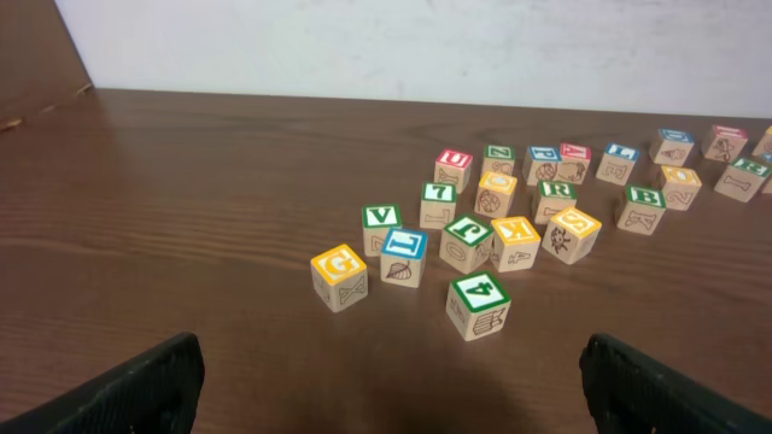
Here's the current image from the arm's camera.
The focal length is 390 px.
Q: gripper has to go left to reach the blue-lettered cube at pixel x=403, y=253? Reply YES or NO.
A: NO
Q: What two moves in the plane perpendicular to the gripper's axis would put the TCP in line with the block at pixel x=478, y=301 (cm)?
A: In gripper coordinates, pointing the fingers straight at the block at pixel x=478, y=301 calls for a shift of 5.7 cm right and 8.6 cm down.
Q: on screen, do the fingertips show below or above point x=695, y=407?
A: The fingertips appear above point x=695, y=407 in the image.
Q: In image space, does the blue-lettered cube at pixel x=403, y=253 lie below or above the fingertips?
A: The blue-lettered cube at pixel x=403, y=253 appears above the fingertips in the picture.
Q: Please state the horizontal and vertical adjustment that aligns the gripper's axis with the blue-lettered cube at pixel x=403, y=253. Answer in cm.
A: It's 1.1 cm right and 7.6 cm down in the gripper's frame.
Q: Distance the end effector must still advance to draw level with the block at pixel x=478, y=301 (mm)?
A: Roughly 130 mm.
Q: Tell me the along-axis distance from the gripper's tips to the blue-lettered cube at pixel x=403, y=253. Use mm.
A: The blue-lettered cube at pixel x=403, y=253: 172 mm.
